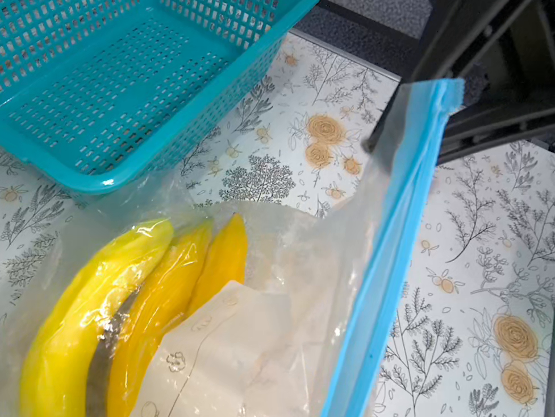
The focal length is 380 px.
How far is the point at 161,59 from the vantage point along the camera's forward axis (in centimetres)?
47.0

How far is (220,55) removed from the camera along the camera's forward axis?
499 millimetres

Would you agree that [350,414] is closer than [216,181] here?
Yes

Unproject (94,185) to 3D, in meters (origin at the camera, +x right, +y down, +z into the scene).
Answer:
(-0.120, -0.014, 0.235)

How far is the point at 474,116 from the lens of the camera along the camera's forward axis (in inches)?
6.19

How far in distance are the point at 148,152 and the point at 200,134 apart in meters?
0.140

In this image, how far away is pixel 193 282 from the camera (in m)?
0.249

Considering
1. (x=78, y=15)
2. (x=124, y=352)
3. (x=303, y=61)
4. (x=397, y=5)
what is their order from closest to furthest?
(x=124, y=352) < (x=78, y=15) < (x=303, y=61) < (x=397, y=5)

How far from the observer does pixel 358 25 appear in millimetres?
611

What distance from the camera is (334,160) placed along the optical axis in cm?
44.8

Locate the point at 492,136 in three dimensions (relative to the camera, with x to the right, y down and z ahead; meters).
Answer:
(0.077, -0.024, 0.160)

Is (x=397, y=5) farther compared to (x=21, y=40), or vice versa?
(x=397, y=5)

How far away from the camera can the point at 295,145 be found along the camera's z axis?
447 mm

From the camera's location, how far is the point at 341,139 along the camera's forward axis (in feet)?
1.543

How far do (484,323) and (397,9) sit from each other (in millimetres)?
401

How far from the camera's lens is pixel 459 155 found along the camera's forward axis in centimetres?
15.7

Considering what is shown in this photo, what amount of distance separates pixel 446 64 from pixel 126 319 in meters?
0.197

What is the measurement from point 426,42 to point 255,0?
365mm

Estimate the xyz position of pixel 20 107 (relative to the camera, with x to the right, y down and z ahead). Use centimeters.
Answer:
(-27.9, -10.3, 37.9)

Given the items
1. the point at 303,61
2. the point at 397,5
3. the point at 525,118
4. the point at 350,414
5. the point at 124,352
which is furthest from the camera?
the point at 397,5

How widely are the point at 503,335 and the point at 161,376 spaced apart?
1.030 feet

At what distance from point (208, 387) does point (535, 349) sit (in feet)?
1.029
